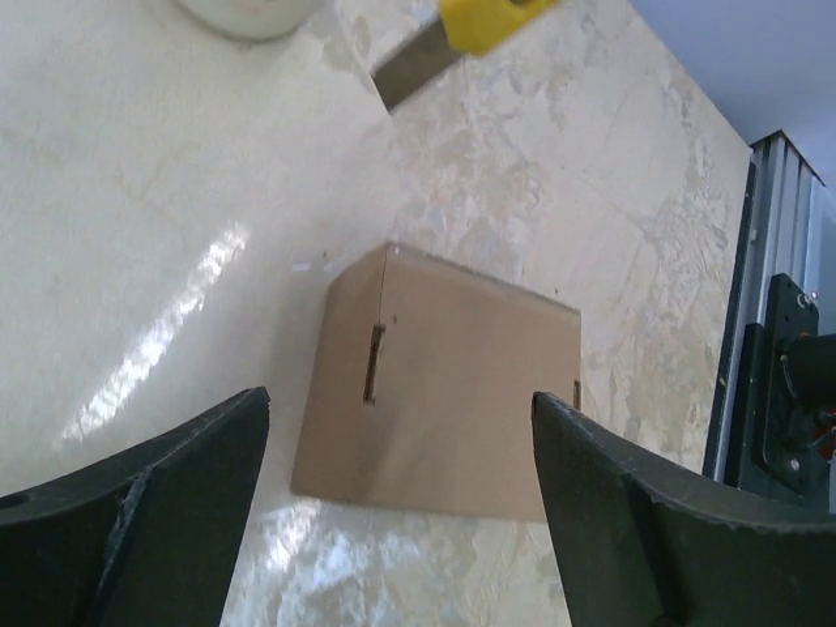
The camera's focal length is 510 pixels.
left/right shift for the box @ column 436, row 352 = 0.013 m to the right
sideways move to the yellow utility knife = 0.019 m to the right
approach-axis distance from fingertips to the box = 0.046 m
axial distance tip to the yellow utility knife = 0.053 m
